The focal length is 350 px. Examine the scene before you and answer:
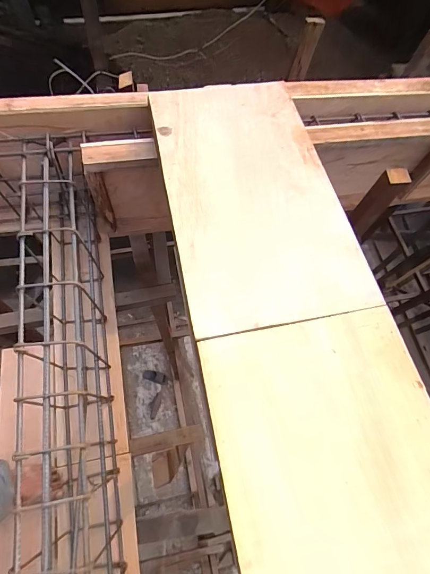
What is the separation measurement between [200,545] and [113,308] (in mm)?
1481

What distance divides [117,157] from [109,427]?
776 mm

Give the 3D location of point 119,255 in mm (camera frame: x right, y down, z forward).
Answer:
(-662, -218, 2390)

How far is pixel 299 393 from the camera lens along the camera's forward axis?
63.7 centimetres

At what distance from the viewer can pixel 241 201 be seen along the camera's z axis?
2.741 feet

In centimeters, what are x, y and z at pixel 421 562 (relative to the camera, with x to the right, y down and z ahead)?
(32.0, 42.7, 53.7)

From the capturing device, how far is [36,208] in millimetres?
1197

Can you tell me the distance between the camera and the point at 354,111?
1145 mm

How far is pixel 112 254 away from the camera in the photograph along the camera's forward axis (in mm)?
2402

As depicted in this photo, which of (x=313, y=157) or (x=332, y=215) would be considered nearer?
(x=332, y=215)

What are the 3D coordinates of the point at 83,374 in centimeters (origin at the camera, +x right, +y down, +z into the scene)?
(-41.1, 27.2, 107.7)

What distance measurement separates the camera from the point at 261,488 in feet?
1.909

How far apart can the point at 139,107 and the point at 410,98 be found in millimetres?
892

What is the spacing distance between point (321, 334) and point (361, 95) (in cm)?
88.6

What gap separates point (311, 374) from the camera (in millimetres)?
656

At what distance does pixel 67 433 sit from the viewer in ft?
3.316

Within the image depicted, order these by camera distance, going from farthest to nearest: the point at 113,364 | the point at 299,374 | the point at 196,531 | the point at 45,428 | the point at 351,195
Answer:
the point at 196,531 → the point at 351,195 → the point at 113,364 → the point at 45,428 → the point at 299,374

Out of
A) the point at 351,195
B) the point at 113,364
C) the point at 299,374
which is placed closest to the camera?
the point at 299,374

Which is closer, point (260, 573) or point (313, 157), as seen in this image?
point (260, 573)

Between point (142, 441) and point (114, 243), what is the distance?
1571 millimetres

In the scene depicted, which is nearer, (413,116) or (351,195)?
(413,116)

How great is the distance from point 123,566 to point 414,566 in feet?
2.386

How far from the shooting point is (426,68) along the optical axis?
153.1cm
